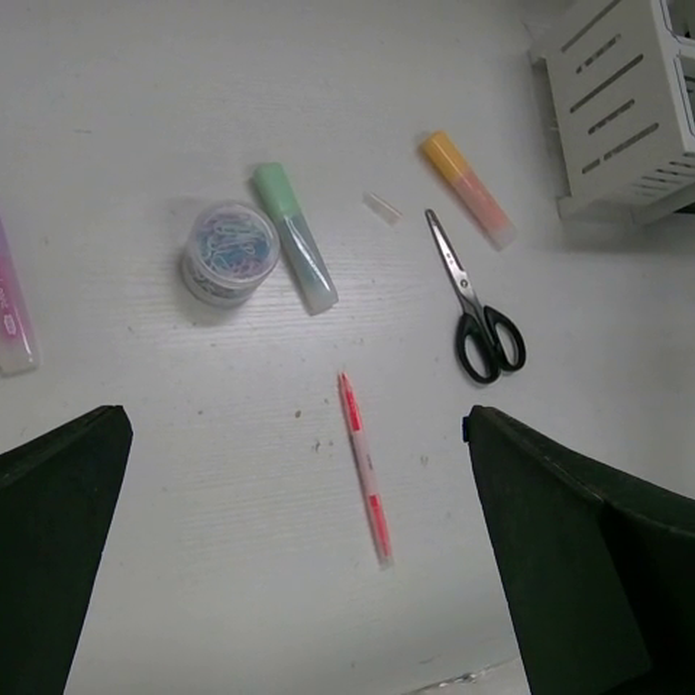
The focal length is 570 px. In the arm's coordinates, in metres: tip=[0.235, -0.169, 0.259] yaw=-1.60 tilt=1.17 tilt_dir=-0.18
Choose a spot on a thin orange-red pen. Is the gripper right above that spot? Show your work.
Thin orange-red pen: pixel (364, 464)
Going straight down, the gripper lands at: (182, 469)
Offset right in the picture ≈ 0.130 m
Offset up in the picture ≈ 0.006 m
Picture right, in the arm's axes = (cos(yaw), sin(yaw)) = (cos(-1.60), sin(-1.60)) = (-0.029, -1.000)
Picture up, in the arm's axes = (-sin(yaw), cos(yaw)) = (1.000, -0.029)
Move = offset right × picture right + offset up × picture up = 0.130 × (-0.029, -1.000) + 0.006 × (1.000, -0.029) = (0.002, -0.130) m
Target = tip + move = (0.235, -0.169) + (0.002, -0.130) = (0.237, -0.299) m
Length of the move = √(0.002² + (-0.130)²) = 0.130 m
Lined up (within 0.02 m)? 0.130 ≥ 0.02, so no
